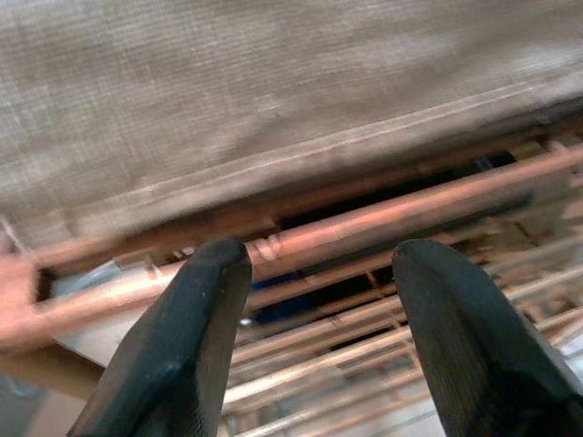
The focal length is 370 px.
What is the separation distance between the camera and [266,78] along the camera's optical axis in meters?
0.124

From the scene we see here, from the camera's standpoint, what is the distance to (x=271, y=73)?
0.123m

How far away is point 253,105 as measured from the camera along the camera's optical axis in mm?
130

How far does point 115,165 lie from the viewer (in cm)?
13.0

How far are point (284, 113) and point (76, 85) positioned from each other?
6.6 centimetres

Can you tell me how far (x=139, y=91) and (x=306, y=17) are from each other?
0.056m

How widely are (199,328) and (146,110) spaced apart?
0.085 meters

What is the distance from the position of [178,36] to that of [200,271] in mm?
72

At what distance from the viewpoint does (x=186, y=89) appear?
0.388ft

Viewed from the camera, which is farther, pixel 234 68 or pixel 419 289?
pixel 234 68

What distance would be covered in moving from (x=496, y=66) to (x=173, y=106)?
135 millimetres

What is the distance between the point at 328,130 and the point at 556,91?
0.124 m

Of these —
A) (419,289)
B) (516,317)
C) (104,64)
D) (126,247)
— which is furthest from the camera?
(126,247)

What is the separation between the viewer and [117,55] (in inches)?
4.14

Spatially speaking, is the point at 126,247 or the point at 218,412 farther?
the point at 126,247

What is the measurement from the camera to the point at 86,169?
0.128m

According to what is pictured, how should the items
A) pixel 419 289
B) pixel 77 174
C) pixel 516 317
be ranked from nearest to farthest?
pixel 516 317 → pixel 419 289 → pixel 77 174

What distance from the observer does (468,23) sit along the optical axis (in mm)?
137

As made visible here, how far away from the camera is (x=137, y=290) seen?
147mm

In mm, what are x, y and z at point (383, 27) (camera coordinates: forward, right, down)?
(126, 30, -65)

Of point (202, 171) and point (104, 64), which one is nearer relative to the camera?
point (104, 64)

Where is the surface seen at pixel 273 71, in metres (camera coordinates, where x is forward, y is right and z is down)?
(0.123, -0.007, -0.049)

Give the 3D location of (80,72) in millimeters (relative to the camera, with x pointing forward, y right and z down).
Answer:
(106, -61, -42)
